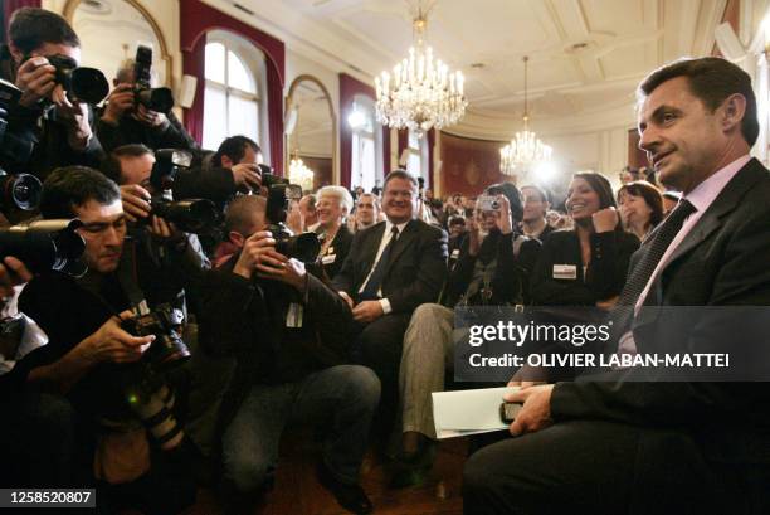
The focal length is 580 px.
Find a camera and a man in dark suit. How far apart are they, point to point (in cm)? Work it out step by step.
Camera: at (278, 218), depth ≈ 184.7 cm
Man in dark suit: at (391, 278), depth ≈ 249.1 cm
Gap in the image plane ≈ 42.6 cm
Depth gap = 249.1 − 184.7 = 64.4 cm
Distance = √(gap in the image plane² + depth gap²) = √(42.6² + 64.4²) = 77.2 cm
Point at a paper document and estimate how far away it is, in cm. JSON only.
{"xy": [468, 412], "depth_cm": 139.5}
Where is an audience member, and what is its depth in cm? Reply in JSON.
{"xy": [284, 368], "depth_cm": 192.8}
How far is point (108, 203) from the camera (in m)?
1.600
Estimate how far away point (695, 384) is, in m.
1.158
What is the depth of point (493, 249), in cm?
261.9
